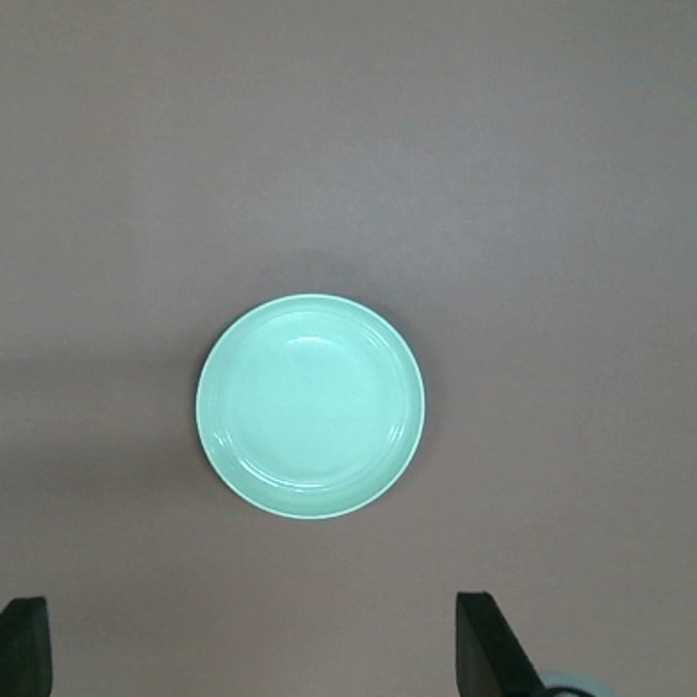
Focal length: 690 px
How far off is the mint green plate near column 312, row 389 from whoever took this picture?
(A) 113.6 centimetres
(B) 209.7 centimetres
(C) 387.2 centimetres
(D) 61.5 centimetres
(D)
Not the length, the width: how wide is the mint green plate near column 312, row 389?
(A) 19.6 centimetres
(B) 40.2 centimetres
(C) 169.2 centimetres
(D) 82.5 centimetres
(A)
